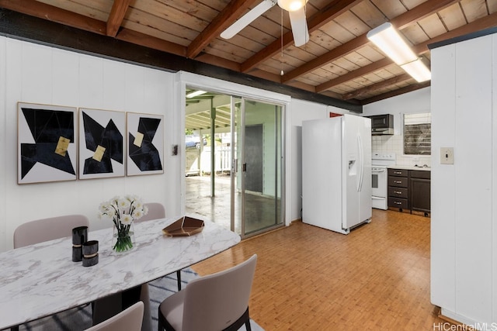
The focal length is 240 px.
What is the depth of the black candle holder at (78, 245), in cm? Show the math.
Edge pixels: (79, 226), (79, 261)
True size ≈ 19.6 cm
Size in pixels = 261 - 226 = 35 px
Distance from the camera = focal length · true size / size in pixels = 240 · 19.6 / 35 = 134.4 cm
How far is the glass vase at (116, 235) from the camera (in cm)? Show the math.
Edge pixels: (115, 226), (115, 252)
True size ≈ 16.1 cm
Size in pixels = 252 - 226 = 26 px
Distance from the camera = focal length · true size / size in pixels = 240 · 16.1 / 26 = 148.6 cm
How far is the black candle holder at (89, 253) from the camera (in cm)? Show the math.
Edge pixels: (90, 240), (90, 266)
True size ≈ 13.9 cm
Size in pixels = 266 - 240 = 26 px
Distance from the camera = focal length · true size / size in pixels = 240 · 13.9 / 26 = 128.3 cm
